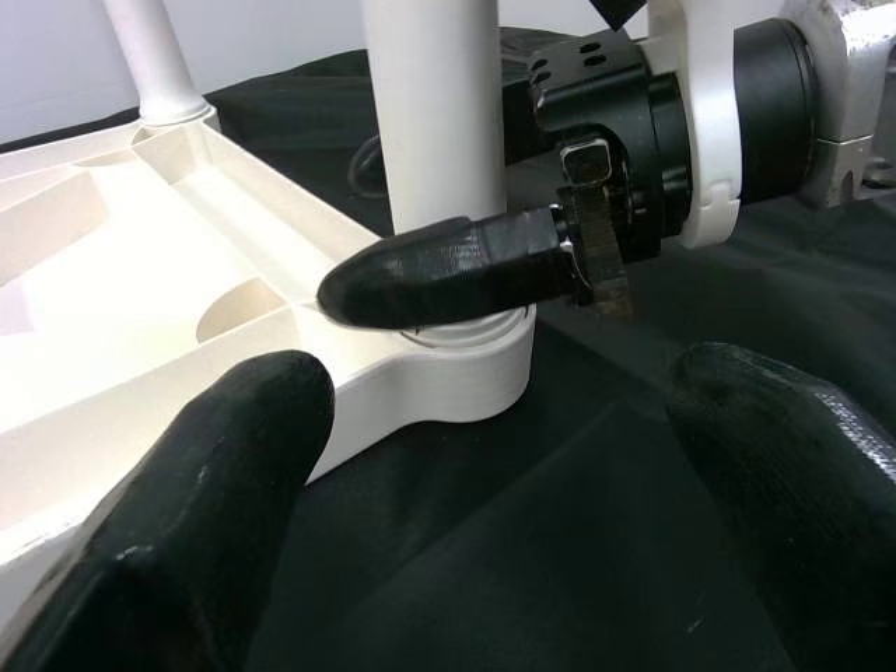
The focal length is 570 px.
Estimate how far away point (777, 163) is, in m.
0.138
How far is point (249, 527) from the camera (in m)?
0.066
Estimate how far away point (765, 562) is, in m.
0.073
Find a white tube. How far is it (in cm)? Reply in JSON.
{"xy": [434, 49], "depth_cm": 14.2}
